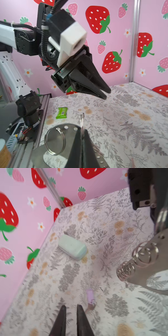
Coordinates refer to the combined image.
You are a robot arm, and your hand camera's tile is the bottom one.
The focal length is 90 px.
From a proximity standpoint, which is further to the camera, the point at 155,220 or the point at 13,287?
the point at 13,287

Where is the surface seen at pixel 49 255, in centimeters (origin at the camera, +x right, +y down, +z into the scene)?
(-20.4, 2.2, 52.2)

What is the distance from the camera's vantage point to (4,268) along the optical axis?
1.476 feet

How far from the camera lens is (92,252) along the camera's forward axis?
0.412 m

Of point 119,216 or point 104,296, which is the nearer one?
point 104,296

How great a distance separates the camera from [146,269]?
0.115 meters

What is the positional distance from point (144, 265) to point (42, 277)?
45.7 cm

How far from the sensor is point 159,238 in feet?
0.288

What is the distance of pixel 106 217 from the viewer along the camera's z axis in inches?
19.39

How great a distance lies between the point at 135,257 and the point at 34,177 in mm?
771

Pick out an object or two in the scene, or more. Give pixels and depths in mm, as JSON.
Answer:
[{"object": "pale grey-green oblong case", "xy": [72, 247], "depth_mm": 408}, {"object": "keys", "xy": [90, 295], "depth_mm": 319}]

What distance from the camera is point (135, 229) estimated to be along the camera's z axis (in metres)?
0.388

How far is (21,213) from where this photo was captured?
530 mm

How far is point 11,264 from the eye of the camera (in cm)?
48.2

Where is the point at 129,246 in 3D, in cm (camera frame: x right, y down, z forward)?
(15.9, -1.7, 36.0)

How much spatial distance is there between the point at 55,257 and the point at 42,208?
388mm

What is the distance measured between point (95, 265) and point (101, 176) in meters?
0.508

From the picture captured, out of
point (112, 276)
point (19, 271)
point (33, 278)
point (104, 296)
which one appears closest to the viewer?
point (104, 296)
